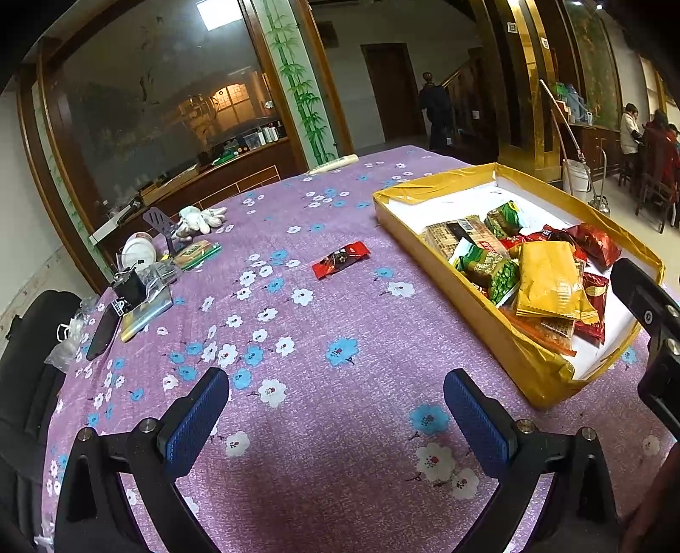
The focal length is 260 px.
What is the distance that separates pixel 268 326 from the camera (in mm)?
250

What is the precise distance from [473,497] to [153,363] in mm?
334

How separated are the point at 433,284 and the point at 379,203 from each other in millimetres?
135

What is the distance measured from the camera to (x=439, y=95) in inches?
85.56

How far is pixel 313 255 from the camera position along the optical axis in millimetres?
331

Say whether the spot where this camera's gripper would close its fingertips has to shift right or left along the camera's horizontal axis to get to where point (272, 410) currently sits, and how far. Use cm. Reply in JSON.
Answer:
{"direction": "left", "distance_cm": 4.7}

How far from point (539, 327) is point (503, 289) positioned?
0.142 ft

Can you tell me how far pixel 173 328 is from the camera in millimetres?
285

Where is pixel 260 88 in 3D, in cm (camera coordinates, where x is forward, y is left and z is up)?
(100.7, 39.2, 106.5)

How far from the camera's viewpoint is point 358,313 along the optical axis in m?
0.233

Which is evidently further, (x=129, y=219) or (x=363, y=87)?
(x=363, y=87)

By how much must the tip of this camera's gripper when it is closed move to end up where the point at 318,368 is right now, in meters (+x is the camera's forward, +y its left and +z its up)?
(0.068, 0.013, -0.024)

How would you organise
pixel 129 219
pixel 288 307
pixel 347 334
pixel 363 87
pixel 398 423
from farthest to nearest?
pixel 363 87, pixel 129 219, pixel 288 307, pixel 347 334, pixel 398 423

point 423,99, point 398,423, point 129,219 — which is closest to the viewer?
point 398,423

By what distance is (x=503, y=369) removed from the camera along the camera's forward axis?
15.1 centimetres

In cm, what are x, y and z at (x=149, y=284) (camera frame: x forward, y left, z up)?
(35.7, 31.1, 1.6)

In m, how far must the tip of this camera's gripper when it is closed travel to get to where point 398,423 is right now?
0.065

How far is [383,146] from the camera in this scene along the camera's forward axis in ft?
12.828

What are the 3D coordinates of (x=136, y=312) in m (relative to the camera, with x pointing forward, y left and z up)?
(0.344, 0.333, -0.031)

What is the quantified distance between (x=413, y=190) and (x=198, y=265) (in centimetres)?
36.4

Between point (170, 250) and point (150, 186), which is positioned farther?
point (150, 186)

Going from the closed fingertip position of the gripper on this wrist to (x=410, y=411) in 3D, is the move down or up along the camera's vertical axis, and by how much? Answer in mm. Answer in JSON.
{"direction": "down", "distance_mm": 42}

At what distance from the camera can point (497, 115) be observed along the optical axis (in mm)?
1468

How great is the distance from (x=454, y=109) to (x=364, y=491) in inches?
139.87

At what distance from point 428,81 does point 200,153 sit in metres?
2.806

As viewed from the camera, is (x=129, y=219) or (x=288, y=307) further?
(x=129, y=219)

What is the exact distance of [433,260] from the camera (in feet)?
0.692
